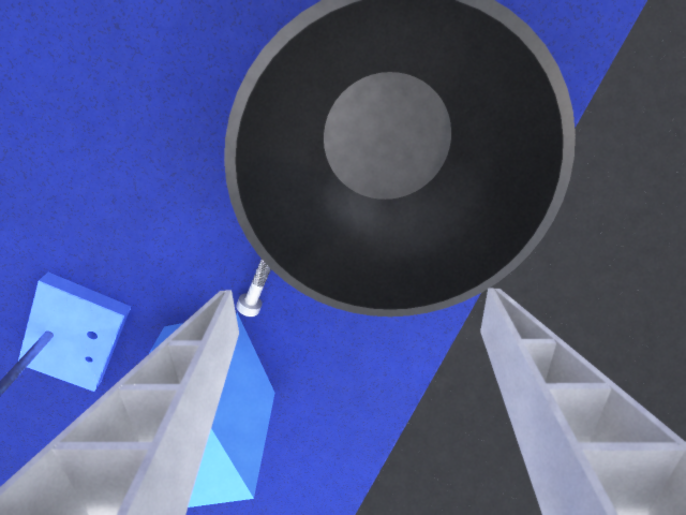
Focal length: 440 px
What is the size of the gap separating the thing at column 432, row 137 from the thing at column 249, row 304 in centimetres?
3
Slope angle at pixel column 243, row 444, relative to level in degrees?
90
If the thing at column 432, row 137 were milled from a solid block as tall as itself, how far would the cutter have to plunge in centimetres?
4
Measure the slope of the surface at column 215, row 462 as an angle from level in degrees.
0
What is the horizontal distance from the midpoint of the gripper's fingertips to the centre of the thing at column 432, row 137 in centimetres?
3
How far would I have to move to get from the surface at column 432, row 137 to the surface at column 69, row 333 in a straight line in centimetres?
20
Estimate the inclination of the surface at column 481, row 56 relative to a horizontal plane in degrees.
59
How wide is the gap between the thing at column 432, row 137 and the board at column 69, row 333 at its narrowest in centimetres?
10
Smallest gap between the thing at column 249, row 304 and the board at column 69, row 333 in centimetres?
6
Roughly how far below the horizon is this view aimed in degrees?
60
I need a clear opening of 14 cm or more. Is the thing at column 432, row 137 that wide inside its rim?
no
